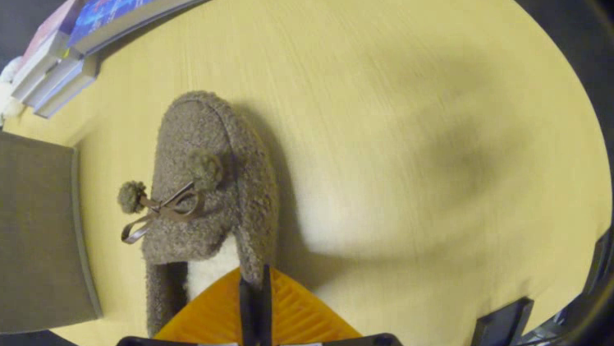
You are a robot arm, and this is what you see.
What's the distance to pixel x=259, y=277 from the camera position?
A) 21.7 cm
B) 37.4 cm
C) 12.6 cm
C
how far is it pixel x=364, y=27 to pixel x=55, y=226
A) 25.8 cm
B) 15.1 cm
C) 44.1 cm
C
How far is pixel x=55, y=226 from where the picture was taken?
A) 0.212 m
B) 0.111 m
A
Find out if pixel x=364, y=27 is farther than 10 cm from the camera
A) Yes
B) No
A
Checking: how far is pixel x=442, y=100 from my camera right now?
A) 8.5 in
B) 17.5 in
A
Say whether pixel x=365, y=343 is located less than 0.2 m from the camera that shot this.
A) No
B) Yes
B
